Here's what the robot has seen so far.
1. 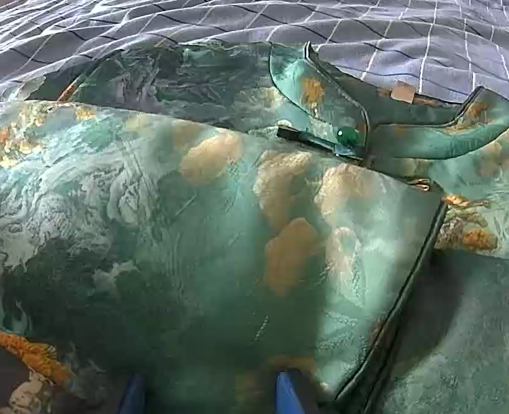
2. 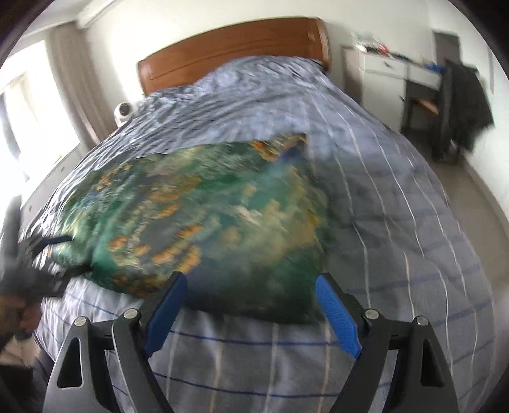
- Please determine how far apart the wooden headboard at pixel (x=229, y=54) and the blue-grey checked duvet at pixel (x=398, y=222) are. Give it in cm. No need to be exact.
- about 182 cm
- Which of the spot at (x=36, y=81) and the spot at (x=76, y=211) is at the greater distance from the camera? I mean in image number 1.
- the spot at (x=36, y=81)
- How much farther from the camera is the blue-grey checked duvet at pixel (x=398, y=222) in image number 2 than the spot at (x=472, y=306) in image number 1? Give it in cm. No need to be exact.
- 8 cm
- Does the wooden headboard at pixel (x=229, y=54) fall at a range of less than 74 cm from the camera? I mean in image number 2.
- no
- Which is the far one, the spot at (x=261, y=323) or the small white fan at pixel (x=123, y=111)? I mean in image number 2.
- the small white fan at pixel (x=123, y=111)
